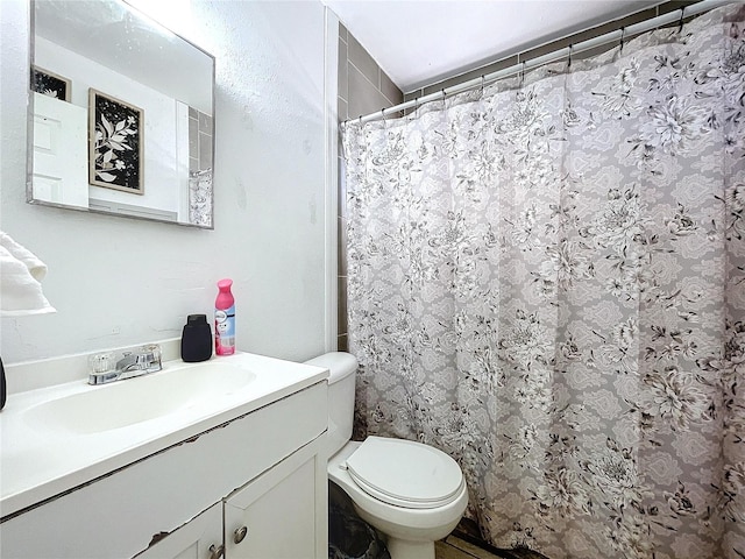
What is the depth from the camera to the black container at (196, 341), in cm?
87.4
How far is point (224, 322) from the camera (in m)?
0.94
